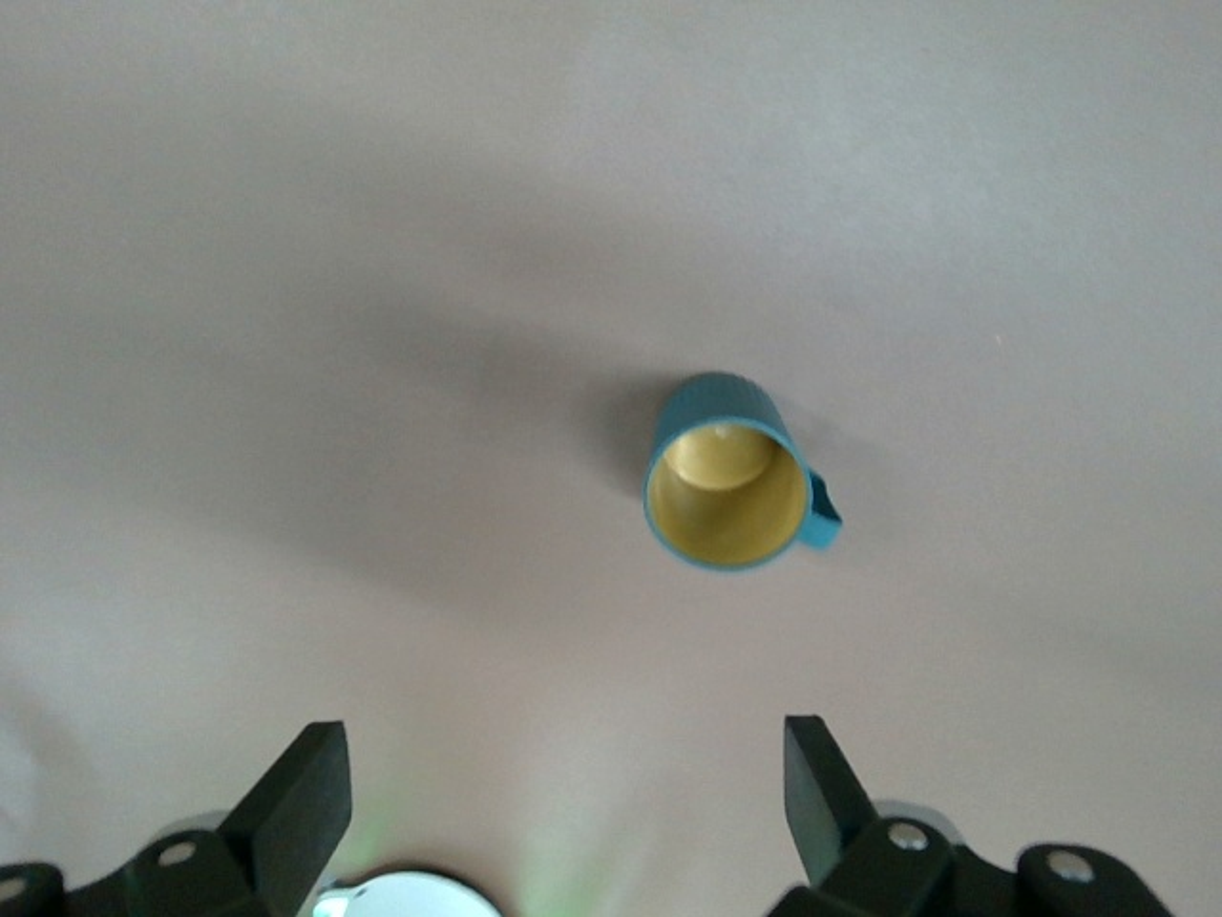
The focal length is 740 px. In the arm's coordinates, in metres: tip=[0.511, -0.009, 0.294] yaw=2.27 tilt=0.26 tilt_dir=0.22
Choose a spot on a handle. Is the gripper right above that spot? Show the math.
Handle: pixel (825, 524)
Where the gripper would land: (652, 391)
Error right in the picture ~ 0.100 m
Error up in the picture ~ -0.063 m
Picture right, in the arm's axes = (cos(yaw), sin(yaw)) = (cos(2.27), sin(2.27)) = (-0.644, 0.765)
Picture up, in the arm's axes = (-sin(yaw), cos(yaw)) = (-0.765, -0.644)
Move = error right * picture right + error up * picture up = 0.100 * (-0.644, 0.765) + (-0.063) * (-0.765, -0.644) = (-0.016, 0.117) m
New position = tip + move = (0.511, -0.009) + (-0.016, 0.117) = (0.495, 0.108) m
Distance to move = sqrt((-0.016)**2 + 0.117**2) = 0.118 m
Lined up (within 0.02 m)? 0.118 >= 0.02, so no
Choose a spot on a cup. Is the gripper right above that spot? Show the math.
Cup: pixel (736, 495)
Where the gripper would land: (652, 391)
Error right in the picture ~ 0.051 m
Error up in the picture ~ -0.059 m
Picture right, in the arm's axes = (cos(yaw), sin(yaw)) = (cos(2.27), sin(2.27)) = (-0.644, 0.765)
Picture up, in the arm's axes = (-sin(yaw), cos(yaw)) = (-0.765, -0.644)
Move = error right * picture right + error up * picture up = 0.051 * (-0.644, 0.765) + (-0.059) * (-0.765, -0.644) = (0.012, 0.077) m
New position = tip + move = (0.511, -0.009) + (0.012, 0.077) = (0.523, 0.068) m
Distance to move = sqrt(0.012**2 + 0.077**2) = 0.078 m
Lined up (within 0.02 m)? 0.078 >= 0.02, so no
